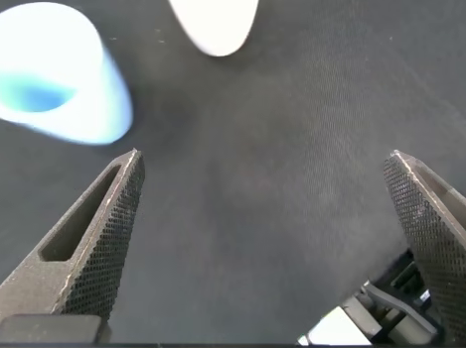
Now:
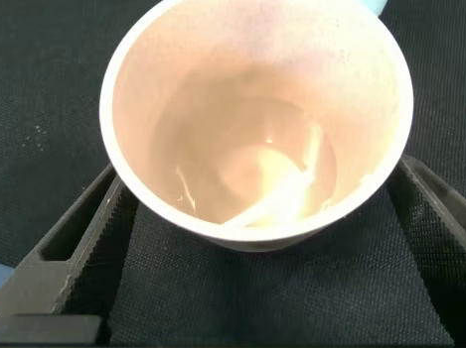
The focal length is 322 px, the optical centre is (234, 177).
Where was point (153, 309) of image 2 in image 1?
[165, 94]
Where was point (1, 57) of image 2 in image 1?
out of view
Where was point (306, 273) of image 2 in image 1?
[247, 68]
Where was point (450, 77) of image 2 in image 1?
out of view
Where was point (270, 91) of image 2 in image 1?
out of view
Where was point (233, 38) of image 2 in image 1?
out of view
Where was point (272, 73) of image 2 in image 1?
out of view
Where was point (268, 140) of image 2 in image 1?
out of view
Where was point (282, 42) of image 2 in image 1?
out of view
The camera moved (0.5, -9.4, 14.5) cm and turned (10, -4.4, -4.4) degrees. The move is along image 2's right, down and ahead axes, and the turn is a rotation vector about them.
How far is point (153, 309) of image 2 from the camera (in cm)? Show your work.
Same point in image 1: (165, 94)
Lens distortion: small
Corrected for the turn = (165, 94) rotated by (-10, 4.4, 4.4) degrees = (196, 149)
Shift in y = 149 - 309 = -160 px
Pixels from centre = 149 - 177 = -28 px
Depth = (focal length * move down - pixels from centre * move ahead) / shift = (322 * (-9.4) - (-28) * 14.5) / (-160) = (-3026.8 - (-406)) / (-160) = -2620.8 / (-160) = 16.4 cm
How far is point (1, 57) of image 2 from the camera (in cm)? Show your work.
Same point in image 1: out of view, so can't triangulate
Depth by eye ~ 22.3 cm
